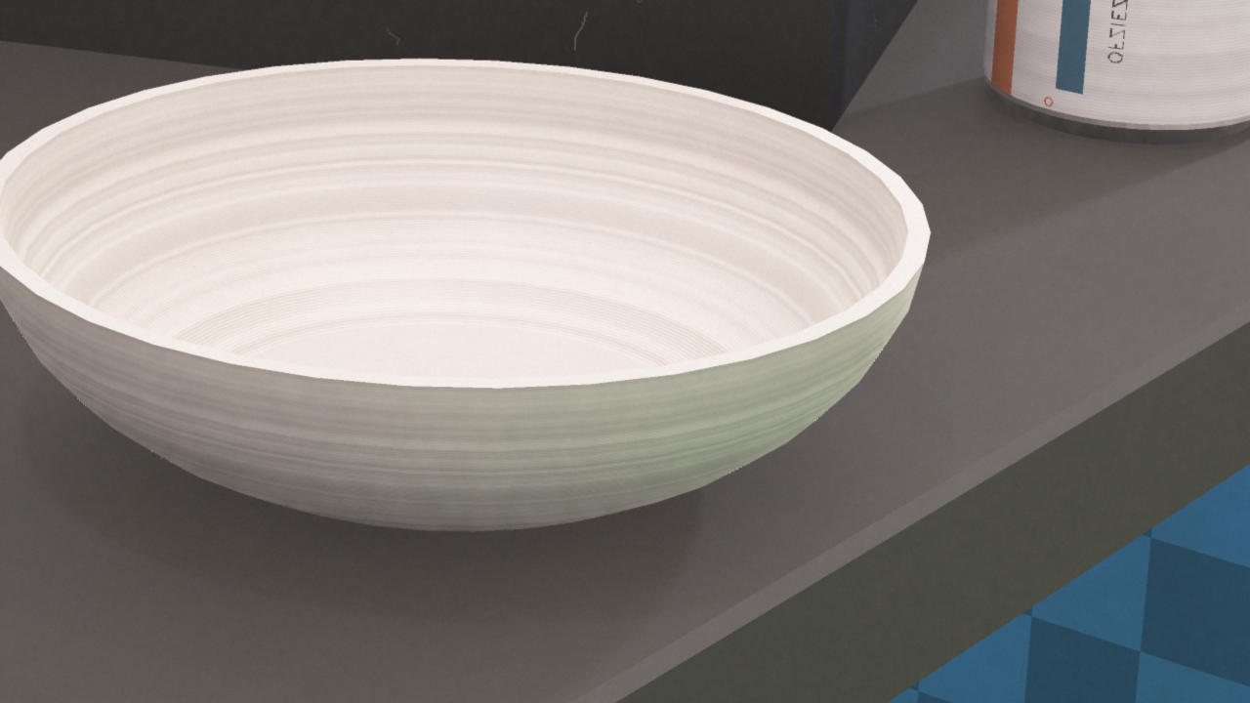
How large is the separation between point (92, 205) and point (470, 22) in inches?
5.47

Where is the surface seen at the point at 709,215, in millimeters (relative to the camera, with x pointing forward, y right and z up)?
(610, 13, 20)

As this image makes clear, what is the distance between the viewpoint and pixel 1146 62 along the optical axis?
2.302ft

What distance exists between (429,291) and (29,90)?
0.430ft

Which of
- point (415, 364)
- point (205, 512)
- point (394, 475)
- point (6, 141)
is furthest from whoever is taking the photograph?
point (6, 141)

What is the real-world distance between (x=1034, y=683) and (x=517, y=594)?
1.06 meters

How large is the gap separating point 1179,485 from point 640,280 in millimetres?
92

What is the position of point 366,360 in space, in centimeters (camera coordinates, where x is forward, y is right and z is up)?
(59.4, -3.7, -0.1)

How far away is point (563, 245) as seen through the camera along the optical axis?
24.28 inches

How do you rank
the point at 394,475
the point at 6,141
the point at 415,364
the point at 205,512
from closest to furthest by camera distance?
the point at 394,475 → the point at 205,512 → the point at 415,364 → the point at 6,141

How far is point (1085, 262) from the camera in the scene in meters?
0.66

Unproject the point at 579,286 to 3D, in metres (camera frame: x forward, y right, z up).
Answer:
(0.612, -0.007, 0.010)

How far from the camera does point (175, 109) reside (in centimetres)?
60.6

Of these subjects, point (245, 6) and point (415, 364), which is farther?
point (245, 6)

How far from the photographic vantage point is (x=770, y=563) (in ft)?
1.79

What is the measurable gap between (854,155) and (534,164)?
0.185 ft

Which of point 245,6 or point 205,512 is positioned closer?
point 205,512

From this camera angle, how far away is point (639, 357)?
0.60m

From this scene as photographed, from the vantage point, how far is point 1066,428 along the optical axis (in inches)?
23.48

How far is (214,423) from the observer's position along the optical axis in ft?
1.70

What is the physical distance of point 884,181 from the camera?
581mm

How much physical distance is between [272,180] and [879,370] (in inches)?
3.74
